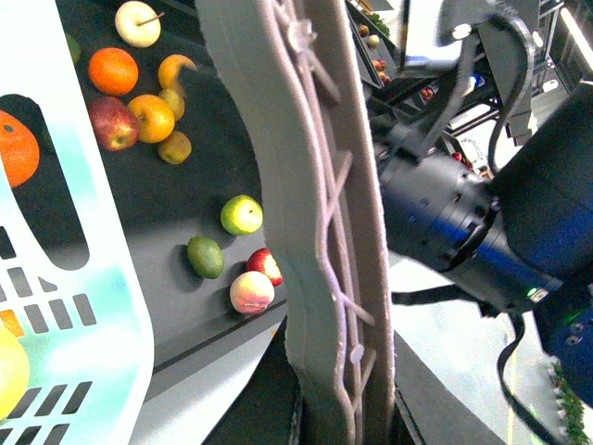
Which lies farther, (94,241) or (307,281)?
(94,241)

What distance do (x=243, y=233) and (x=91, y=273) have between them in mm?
494

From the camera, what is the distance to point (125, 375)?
0.226 meters

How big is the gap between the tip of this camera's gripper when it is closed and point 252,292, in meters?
0.550

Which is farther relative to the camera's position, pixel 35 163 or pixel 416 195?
pixel 35 163

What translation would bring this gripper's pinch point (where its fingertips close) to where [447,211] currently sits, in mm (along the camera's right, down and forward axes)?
(67, -29, 82)

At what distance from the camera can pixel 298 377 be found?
0.219ft

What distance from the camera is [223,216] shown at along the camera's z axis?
0.704 m

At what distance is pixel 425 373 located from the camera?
69 mm

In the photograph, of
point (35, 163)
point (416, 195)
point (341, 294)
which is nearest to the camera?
point (341, 294)

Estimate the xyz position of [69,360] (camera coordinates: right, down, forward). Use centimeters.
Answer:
(-14.4, 8.5, 23.2)

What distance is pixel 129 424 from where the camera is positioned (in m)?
0.217

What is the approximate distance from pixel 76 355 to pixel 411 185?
0.736 feet

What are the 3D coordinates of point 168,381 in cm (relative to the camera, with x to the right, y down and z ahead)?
(-17.6, 21.3, 50.5)

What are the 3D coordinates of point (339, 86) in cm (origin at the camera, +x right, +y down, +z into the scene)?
(0.7, -2.3, 6.1)

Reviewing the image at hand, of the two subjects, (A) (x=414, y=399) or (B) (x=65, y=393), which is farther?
(B) (x=65, y=393)

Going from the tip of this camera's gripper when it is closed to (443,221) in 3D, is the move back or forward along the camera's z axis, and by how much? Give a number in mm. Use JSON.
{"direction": "forward", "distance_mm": 82}

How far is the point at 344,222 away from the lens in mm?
64

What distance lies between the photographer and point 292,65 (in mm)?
57

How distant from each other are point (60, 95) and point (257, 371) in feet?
0.612

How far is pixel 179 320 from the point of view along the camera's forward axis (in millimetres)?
572

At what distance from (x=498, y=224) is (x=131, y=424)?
23.4cm

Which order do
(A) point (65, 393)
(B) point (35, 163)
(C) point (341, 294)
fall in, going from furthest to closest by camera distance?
(B) point (35, 163) → (A) point (65, 393) → (C) point (341, 294)

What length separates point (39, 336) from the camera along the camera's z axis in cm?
22.4

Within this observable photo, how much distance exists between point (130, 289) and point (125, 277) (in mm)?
12

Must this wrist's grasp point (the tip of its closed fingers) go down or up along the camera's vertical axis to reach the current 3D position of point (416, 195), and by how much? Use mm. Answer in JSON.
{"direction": "up", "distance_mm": 37}

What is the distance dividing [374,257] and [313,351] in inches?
0.77
